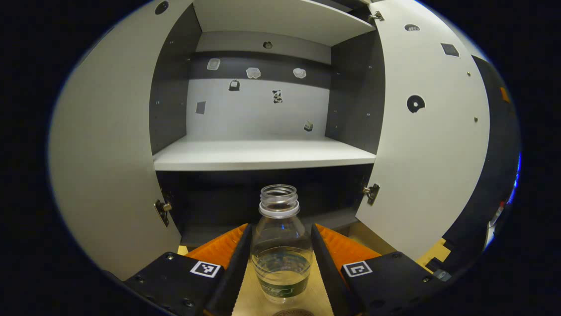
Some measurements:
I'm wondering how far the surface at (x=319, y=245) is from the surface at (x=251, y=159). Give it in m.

0.168 m

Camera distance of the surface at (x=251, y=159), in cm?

23.6 cm

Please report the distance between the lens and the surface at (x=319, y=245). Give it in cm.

10.6 cm

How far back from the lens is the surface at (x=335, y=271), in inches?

2.6 in

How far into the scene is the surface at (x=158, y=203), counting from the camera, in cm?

18.6 cm

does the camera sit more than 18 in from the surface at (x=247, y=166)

No

